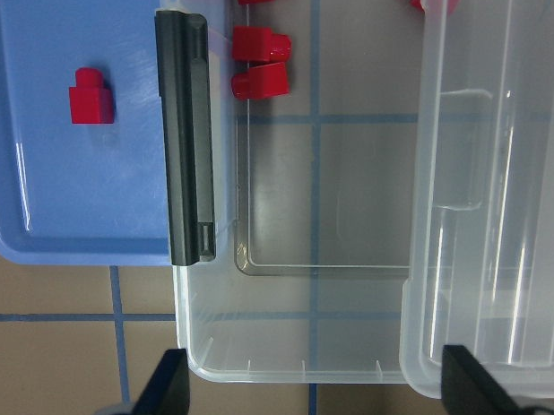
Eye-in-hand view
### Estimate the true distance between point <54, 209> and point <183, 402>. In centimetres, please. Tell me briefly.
Approximately 41.1cm.

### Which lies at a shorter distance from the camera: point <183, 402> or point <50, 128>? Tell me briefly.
The nearer one is point <183, 402>.

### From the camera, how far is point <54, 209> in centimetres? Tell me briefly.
Roughly 47.9cm from the viewpoint.

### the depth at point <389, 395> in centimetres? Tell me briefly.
Estimated at 52.9cm.

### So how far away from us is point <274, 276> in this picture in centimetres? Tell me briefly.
49.3cm, roughly.

